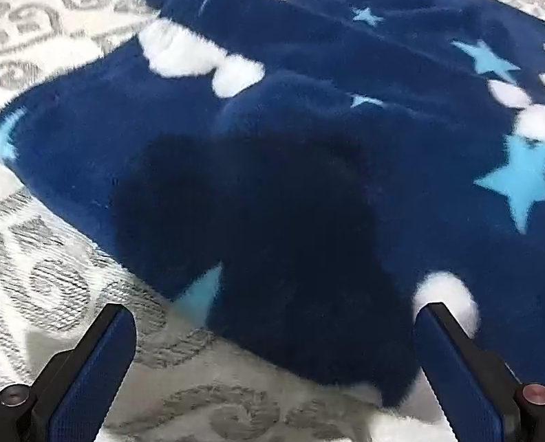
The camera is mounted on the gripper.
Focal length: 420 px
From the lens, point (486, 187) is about 17.8 cm away.
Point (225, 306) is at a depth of 12.8 cm.
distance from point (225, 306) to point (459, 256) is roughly 9.7 cm
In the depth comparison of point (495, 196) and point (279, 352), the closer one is point (279, 352).
